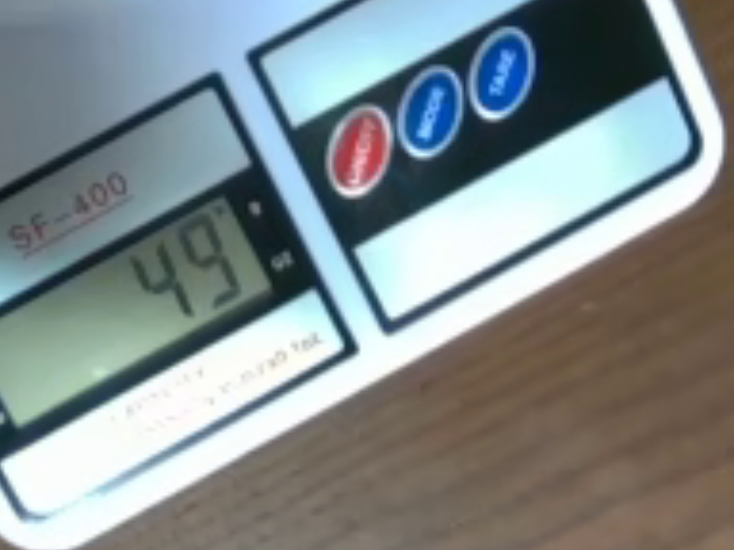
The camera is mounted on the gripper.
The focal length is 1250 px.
- Is the point at (x=502, y=402) less than 18 centimetres out from the lens? (yes/no)
- No
- How far would I have to move to get from the point at (x=345, y=502) to the point at (x=502, y=402) in a straight line?
- 4 centimetres
- What distance is there between the point at (x=491, y=189) and the point at (x=280, y=250)?
- 4 centimetres
- What's the distance to the point at (x=498, y=93) from the camera position?
- 23 centimetres
- depth of the point at (x=491, y=189)
- 23 centimetres
- How far back from the lens is the point at (x=280, y=250)?
- 22 centimetres
- How far is the point at (x=227, y=330) from where the picture was taken?
- 22 centimetres
